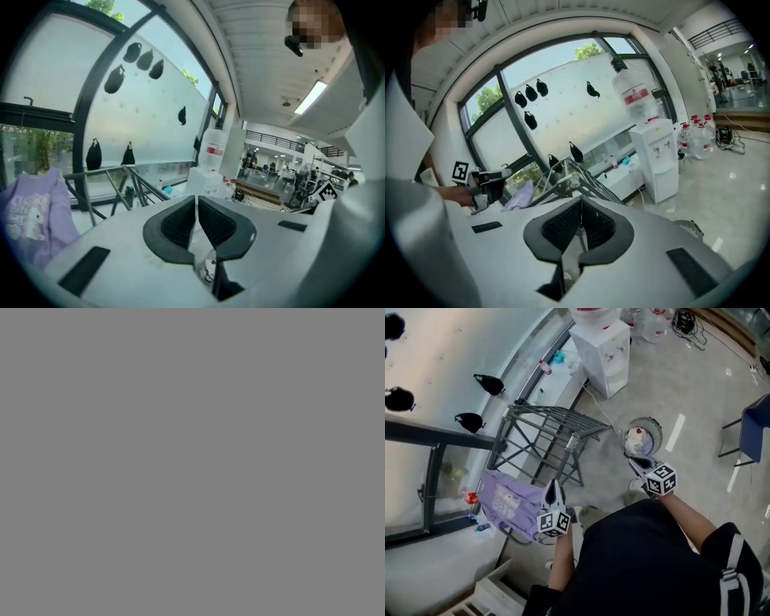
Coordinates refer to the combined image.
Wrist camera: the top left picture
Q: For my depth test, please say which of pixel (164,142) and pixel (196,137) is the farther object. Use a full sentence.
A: Ranking pixel (164,142) and pixel (196,137) by depth, the farther comes out as pixel (196,137).
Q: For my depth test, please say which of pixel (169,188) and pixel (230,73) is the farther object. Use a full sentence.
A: Ranking pixel (169,188) and pixel (230,73) by depth, the farther comes out as pixel (230,73).
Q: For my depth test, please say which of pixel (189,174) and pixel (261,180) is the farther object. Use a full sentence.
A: Ranking pixel (189,174) and pixel (261,180) by depth, the farther comes out as pixel (261,180).
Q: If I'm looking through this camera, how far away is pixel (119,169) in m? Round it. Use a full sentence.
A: The distance from the camera to pixel (119,169) comes out to 0.4 m.
